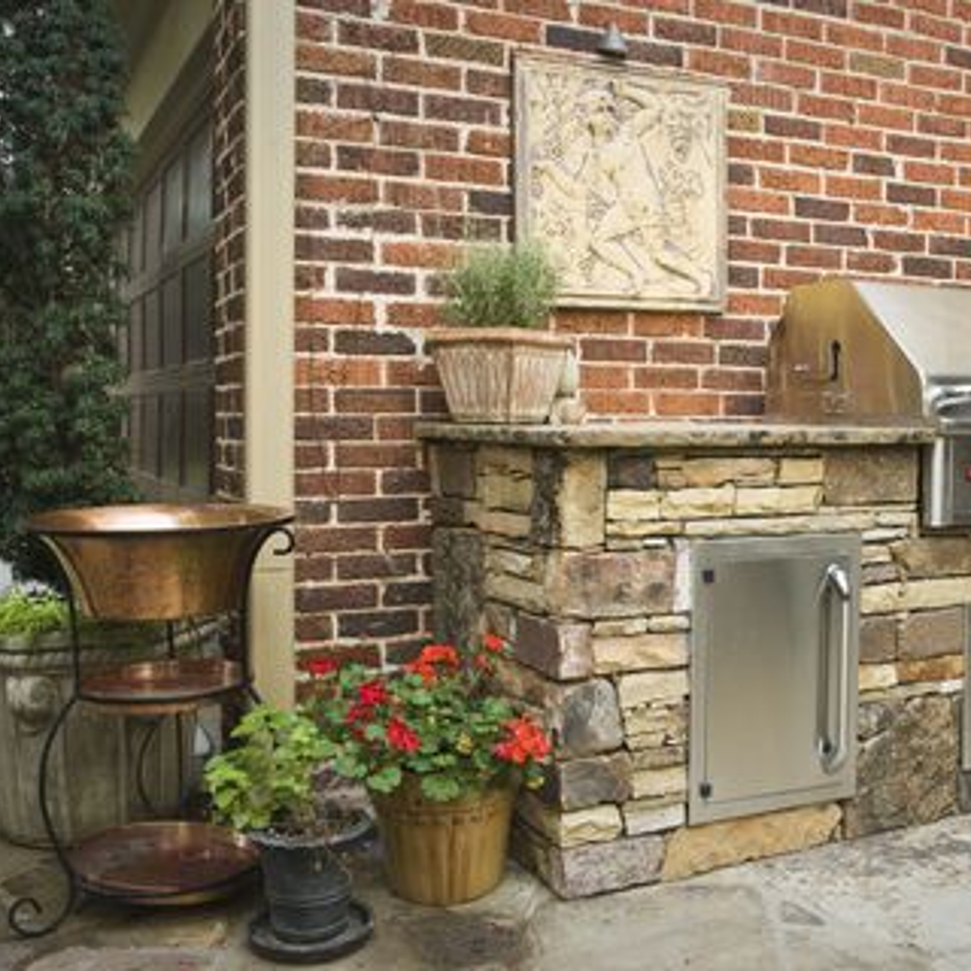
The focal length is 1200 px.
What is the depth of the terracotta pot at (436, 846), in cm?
248.0
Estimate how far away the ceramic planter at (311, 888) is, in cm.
226.8
